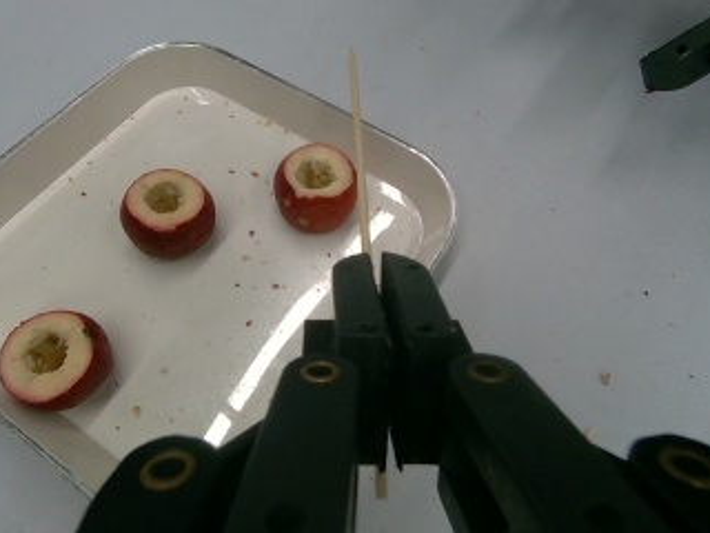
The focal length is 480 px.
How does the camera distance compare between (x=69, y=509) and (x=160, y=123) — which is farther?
(x=160, y=123)

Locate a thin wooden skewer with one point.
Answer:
(358, 143)

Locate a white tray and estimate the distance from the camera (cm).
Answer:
[433,189], 18.0 cm

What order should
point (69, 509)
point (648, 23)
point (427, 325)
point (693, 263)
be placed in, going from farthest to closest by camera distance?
point (648, 23) → point (693, 263) → point (69, 509) → point (427, 325)

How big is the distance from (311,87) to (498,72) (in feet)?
0.291

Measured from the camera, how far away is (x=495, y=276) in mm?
181

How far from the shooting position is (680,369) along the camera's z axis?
170 mm

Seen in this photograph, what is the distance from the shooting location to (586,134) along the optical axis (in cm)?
21.7

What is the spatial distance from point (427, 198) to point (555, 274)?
55 mm

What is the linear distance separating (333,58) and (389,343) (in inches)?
7.19

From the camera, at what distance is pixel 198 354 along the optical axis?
0.509 feet

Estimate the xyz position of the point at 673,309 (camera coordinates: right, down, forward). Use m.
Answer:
(0.115, 0.016, 0.180)

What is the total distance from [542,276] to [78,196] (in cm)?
17.8

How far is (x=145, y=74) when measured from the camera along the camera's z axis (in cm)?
19.8

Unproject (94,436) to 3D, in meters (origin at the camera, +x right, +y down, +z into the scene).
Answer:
(-0.079, 0.052, 0.141)

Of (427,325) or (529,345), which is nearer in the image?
(427,325)

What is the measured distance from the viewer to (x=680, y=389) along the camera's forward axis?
0.547ft

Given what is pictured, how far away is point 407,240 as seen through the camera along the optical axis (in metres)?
0.182

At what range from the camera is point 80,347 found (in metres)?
0.135
